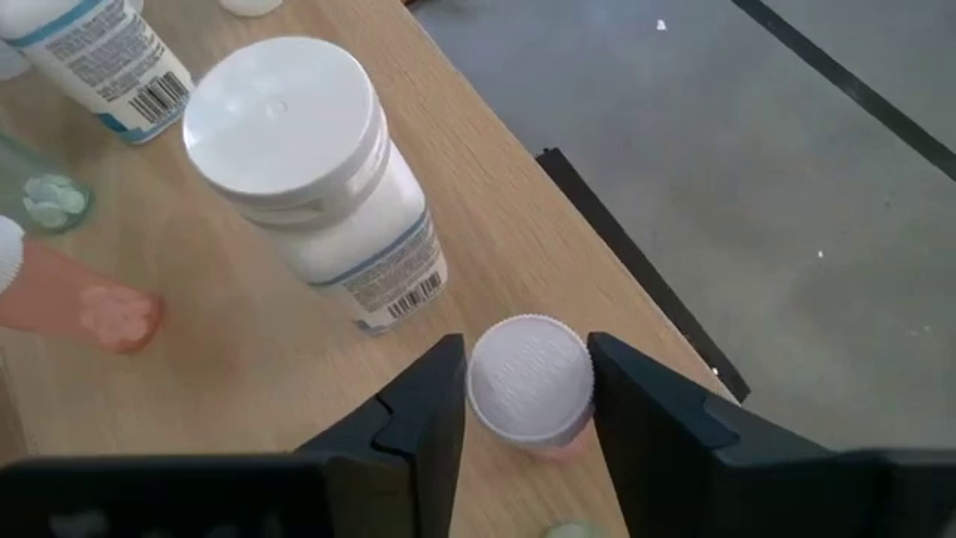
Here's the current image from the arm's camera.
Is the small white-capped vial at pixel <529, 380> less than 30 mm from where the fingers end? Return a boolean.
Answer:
true
